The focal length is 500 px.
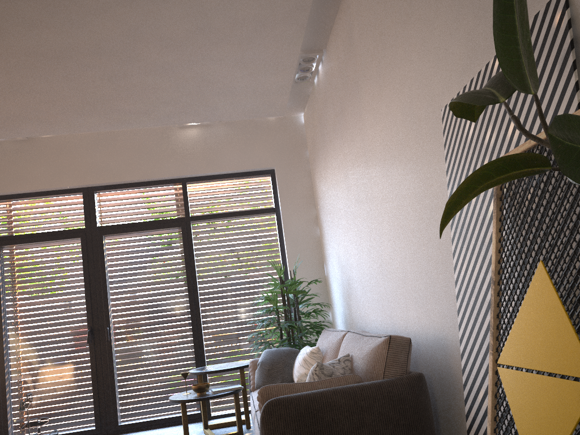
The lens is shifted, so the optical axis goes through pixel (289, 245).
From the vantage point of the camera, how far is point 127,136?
6.10 meters

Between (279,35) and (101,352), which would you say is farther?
(101,352)

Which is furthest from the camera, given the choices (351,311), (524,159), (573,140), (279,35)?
(351,311)

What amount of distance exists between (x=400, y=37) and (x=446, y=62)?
63 cm

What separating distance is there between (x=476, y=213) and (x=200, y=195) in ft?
14.9

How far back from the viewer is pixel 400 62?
2997mm

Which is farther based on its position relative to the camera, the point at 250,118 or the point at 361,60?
the point at 250,118

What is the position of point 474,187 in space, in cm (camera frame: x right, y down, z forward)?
(32, -10, 86)

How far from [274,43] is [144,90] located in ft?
4.65

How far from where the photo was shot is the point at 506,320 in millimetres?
1950

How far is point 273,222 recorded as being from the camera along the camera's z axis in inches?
249

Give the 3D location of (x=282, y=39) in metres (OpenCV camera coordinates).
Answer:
(-0.06, -1.76, 4.31)

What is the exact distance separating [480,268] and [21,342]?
5446 millimetres

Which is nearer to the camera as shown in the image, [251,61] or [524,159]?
[524,159]

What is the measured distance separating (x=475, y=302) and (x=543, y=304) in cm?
63

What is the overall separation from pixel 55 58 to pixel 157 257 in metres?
2.61

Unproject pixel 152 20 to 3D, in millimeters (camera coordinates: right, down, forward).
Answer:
(-1045, -1701, 3801)

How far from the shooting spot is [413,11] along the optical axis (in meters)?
2.73

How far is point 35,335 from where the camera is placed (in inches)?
229

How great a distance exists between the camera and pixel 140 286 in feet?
19.8

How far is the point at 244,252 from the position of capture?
6.22m

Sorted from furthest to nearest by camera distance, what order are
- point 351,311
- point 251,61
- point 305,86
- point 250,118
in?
1. point 250,118
2. point 305,86
3. point 351,311
4. point 251,61

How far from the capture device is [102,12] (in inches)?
143
